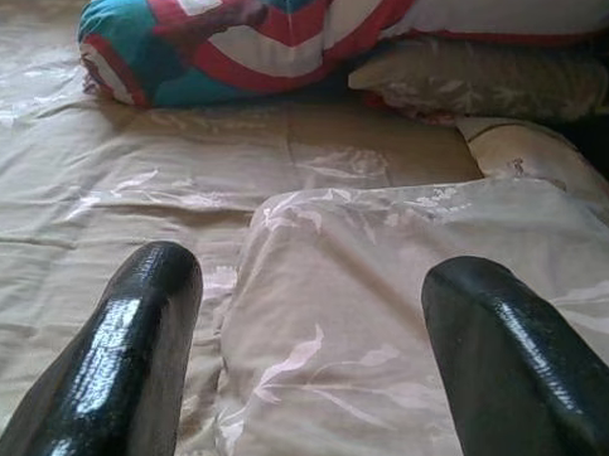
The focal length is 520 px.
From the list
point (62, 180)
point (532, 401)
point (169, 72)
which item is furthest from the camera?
point (169, 72)

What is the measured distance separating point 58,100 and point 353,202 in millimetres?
638

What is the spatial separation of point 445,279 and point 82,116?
2.912 ft

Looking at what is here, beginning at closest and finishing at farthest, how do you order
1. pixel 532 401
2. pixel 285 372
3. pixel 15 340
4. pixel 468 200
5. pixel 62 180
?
pixel 532 401 → pixel 285 372 → pixel 15 340 → pixel 468 200 → pixel 62 180

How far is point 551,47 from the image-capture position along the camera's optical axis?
84.6 centimetres

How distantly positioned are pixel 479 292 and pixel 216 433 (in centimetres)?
37.5

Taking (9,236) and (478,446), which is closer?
(478,446)

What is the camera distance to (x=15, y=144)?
0.784 metres

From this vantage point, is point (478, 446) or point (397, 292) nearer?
point (478, 446)

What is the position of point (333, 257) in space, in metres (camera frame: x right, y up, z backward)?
(0.028, -0.029, -0.484)

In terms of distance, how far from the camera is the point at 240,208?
27.96 inches

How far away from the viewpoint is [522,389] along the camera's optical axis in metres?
0.068

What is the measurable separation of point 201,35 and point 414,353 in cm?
64.8

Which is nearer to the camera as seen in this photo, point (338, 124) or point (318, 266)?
point (318, 266)

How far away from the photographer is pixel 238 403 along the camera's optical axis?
1.259 feet

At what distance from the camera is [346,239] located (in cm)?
49.6

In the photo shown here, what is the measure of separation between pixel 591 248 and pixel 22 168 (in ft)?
2.439

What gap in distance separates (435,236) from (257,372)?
22.9 cm

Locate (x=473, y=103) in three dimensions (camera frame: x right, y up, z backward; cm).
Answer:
(28.6, 21.0, -88.0)

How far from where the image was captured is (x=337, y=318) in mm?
426

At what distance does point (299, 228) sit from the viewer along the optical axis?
51.9 centimetres

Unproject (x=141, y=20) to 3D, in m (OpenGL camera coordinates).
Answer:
(-0.263, 0.335, -0.818)

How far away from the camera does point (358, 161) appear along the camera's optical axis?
0.825 m
